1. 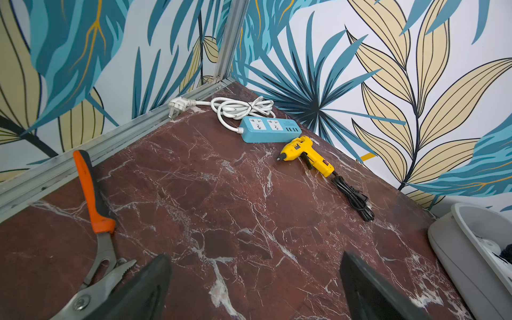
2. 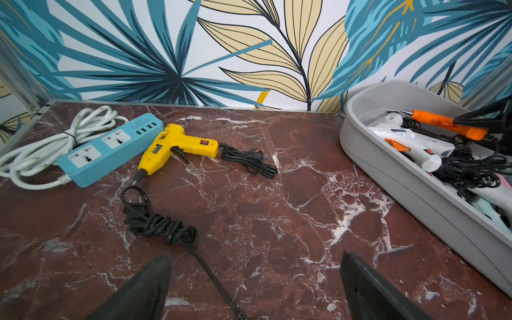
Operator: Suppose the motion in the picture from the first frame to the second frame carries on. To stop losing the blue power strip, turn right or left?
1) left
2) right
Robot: 1)
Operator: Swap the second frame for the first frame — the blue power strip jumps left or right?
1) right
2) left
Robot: 1)
